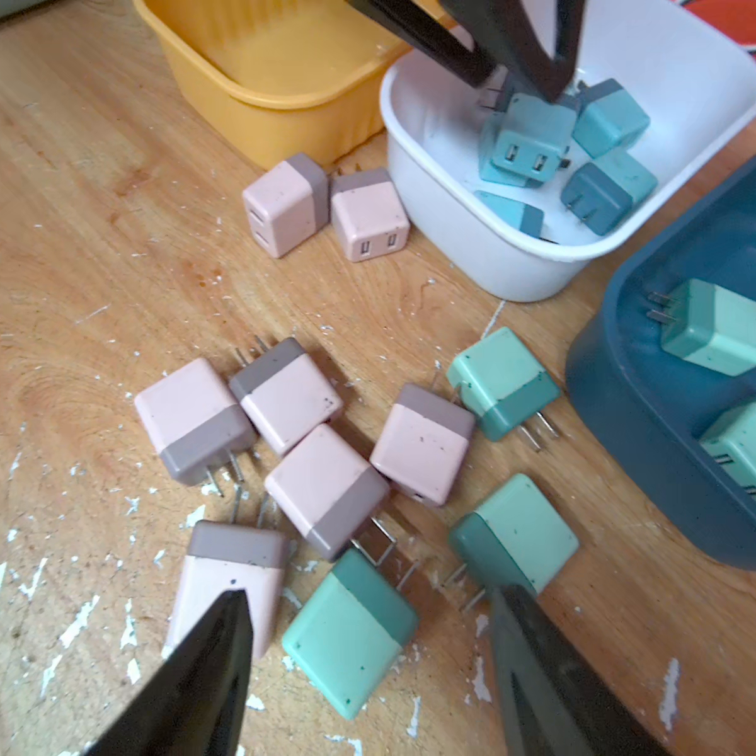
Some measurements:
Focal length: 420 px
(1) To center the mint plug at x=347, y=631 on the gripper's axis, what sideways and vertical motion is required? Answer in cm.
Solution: In the gripper frame, pointing the fingers straight at the mint plug at x=347, y=631 calls for a shift of 1.0 centimetres to the left and 7.8 centimetres down.
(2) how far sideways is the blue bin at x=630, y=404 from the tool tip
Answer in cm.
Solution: 11.5 centimetres to the right, approximately.
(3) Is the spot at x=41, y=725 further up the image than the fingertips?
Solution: No.
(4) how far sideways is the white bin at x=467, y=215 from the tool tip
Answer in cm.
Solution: 5.0 centimetres to the right, approximately.
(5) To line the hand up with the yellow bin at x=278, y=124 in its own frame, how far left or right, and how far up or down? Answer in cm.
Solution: The gripper should go 5.6 centimetres to the left and 9.6 centimetres up.
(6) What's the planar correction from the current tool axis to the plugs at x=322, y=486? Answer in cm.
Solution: The alignment correction needed for the plugs at x=322, y=486 in the gripper frame is 2.3 centimetres to the left and 4.2 centimetres down.
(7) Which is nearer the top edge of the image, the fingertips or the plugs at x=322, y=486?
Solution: The plugs at x=322, y=486 is nearer the top of the image than the fingertips.
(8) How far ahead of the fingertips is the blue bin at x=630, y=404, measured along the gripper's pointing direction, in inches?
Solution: 4.0 inches in the pointing direction.
